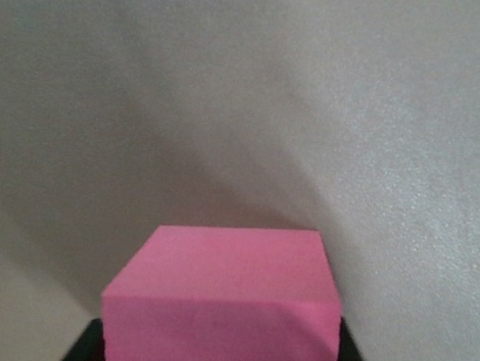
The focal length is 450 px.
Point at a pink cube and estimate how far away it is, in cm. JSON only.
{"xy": [220, 317], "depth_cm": 11.0}
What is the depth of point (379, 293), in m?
0.169
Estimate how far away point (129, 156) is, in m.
0.165
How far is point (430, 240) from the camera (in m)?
0.164
